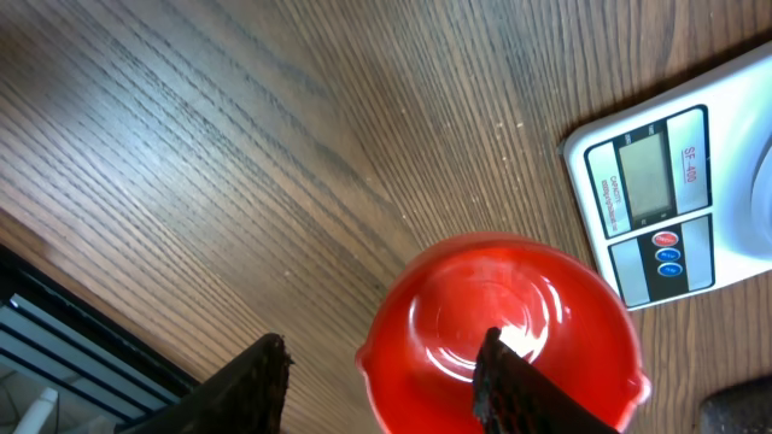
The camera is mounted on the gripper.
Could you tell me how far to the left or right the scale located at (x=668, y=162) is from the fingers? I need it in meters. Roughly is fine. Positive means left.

-0.15

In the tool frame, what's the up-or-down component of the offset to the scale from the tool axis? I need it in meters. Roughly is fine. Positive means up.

0.01

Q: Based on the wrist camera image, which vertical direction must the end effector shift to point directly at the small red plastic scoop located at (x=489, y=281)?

up

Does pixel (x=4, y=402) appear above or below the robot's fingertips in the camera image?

below

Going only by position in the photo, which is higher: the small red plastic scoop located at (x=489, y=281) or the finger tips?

the small red plastic scoop located at (x=489, y=281)

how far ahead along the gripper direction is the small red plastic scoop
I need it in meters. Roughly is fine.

0.01

